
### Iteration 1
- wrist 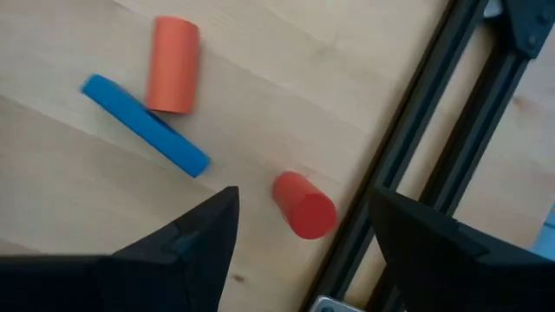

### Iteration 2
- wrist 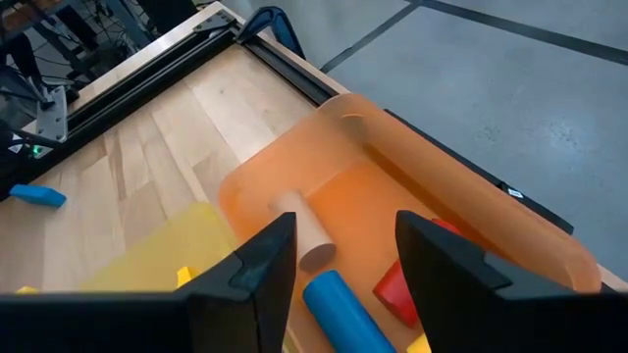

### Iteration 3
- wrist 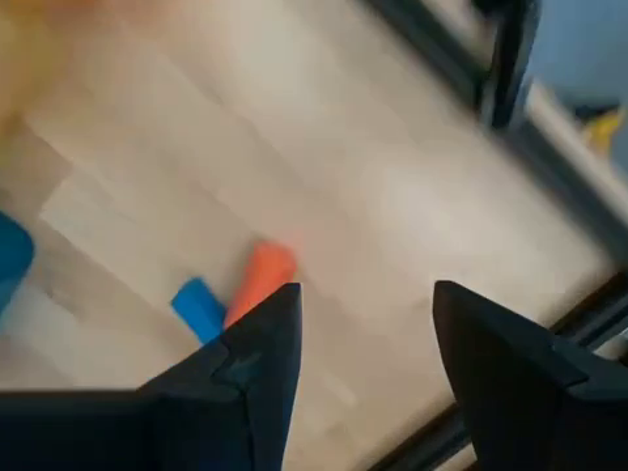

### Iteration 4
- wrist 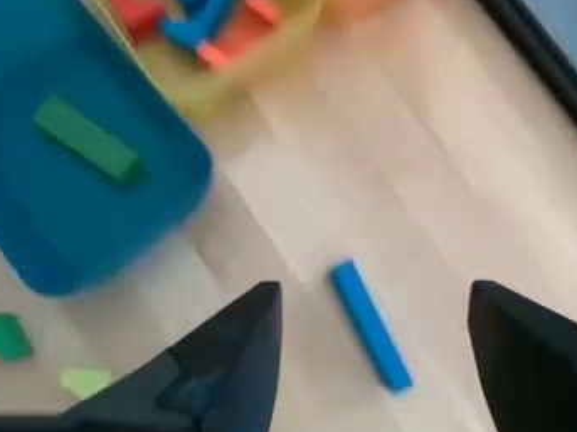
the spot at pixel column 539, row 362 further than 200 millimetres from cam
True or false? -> False
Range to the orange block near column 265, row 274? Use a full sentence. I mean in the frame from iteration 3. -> In camera coordinates, the orange block near column 265, row 274 has a depth of 265 millimetres.
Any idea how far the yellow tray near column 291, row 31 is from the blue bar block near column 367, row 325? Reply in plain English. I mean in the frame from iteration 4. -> Straight-line distance, the yellow tray near column 291, row 31 to the blue bar block near column 367, row 325: 194 millimetres.
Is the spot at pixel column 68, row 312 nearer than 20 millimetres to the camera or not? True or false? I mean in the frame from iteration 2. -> False
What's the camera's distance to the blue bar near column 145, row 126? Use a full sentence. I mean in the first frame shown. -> The estimated depth of the blue bar near column 145, row 126 from the camera is 183 millimetres.
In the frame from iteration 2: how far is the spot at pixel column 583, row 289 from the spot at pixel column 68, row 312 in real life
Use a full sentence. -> Measured in 3D, the distance from the spot at pixel column 68, row 312 to the spot at pixel column 583, row 289 is 172 millimetres.
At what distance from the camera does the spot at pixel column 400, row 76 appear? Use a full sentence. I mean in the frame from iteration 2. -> The spot at pixel column 400, row 76 appears at a camera distance of 1557 millimetres.
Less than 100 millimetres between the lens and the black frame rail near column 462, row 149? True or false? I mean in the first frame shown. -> False
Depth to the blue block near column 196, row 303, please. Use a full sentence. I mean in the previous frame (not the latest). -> Judging by eye, the blue block near column 196, row 303 is 279 millimetres from the camera.
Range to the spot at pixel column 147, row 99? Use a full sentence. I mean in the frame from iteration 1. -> The scene depth at the spot at pixel column 147, row 99 is 187 millimetres.
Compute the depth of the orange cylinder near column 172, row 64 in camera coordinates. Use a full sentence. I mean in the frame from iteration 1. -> Judging by eye, the orange cylinder near column 172, row 64 is 183 millimetres from the camera.
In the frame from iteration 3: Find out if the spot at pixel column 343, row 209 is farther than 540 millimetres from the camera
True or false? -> False
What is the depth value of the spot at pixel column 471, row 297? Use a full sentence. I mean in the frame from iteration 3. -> The distance from the camera to the spot at pixel column 471, row 297 is 93 millimetres.
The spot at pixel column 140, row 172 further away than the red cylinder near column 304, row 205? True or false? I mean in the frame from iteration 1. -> True
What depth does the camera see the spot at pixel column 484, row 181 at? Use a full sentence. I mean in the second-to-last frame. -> The camera is separated from the spot at pixel column 484, row 181 by 265 millimetres.
